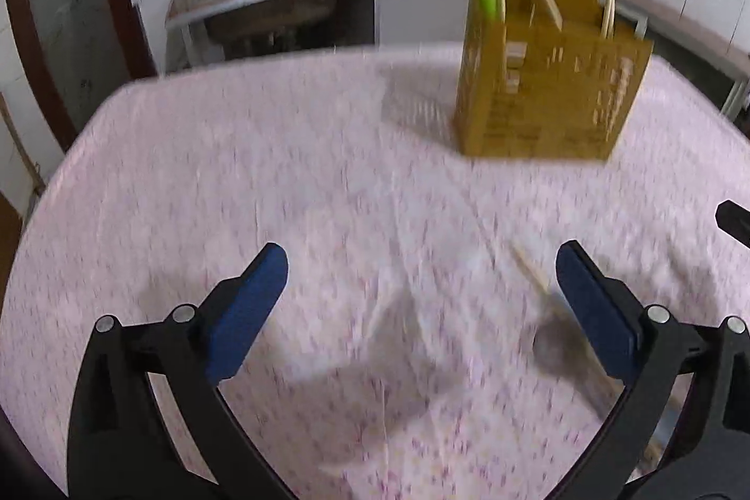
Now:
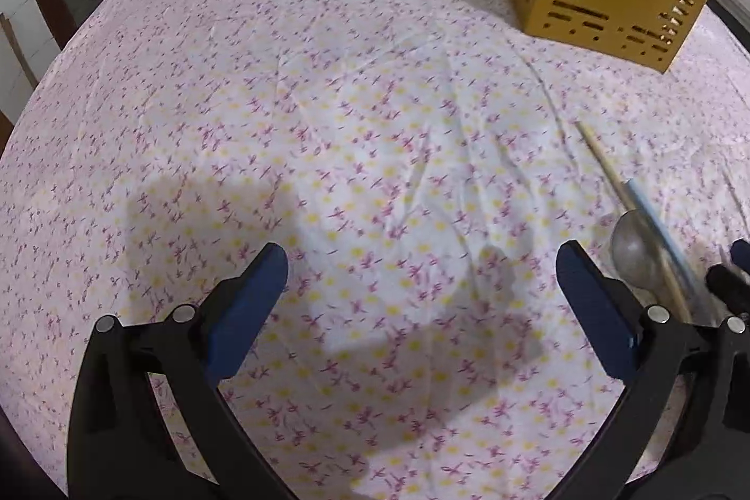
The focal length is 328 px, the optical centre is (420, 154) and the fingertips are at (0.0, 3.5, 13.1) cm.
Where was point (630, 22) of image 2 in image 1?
[563, 126]
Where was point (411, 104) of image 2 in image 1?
[363, 249]
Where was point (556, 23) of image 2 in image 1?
[492, 141]
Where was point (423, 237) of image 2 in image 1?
[376, 356]
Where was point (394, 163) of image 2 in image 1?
[352, 299]
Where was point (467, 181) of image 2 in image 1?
[409, 310]
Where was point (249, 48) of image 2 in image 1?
[231, 197]
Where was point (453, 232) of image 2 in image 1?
[399, 351]
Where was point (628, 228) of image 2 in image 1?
[552, 329]
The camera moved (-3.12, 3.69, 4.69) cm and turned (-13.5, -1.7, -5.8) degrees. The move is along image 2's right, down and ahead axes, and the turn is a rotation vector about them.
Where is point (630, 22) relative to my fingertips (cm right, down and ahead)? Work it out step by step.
In image 1: (563, 126)
Lens distortion: too large to triangulate
Depth by eye: about 20.8 cm
Right of the camera: about 17.0 cm
Down from the camera: about -10.6 cm
Offset = (right, down, depth) - fingertips = (17.0, -10.6, 20.8) - (0.0, 3.5, 13.1) = (17.0, -14.1, 7.7) cm
Would closing now pinch that exact spot? no
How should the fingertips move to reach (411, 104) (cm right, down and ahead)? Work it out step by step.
In image 1: (363, 249)
Lens distortion: too large to triangulate
Depth by eye: about 18.1 cm
Right of the camera = (x - centre x) * depth / focal length = (411 - 420) * 18.1 / 328 = -0.5 cm
Down from the camera = (y - centre y) * depth / focal length = (104 - 154) * 18.1 / 328 = -2.8 cm
Offset = (right, down, depth) - fingertips = (-0.5, -2.8, 18.1) - (0.0, 3.5, 13.1) = (-0.5, -6.3, 5.0) cm
Would closing now pinch that exact spot? no
